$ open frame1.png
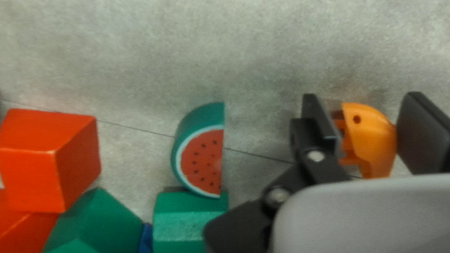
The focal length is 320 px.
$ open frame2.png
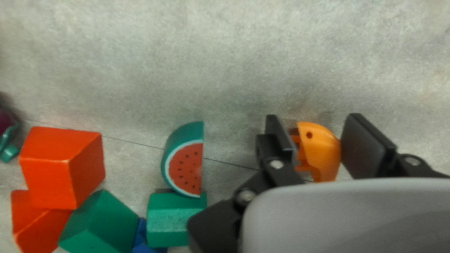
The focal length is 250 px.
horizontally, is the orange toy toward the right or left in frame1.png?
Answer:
Left.
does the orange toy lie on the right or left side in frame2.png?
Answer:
Left.
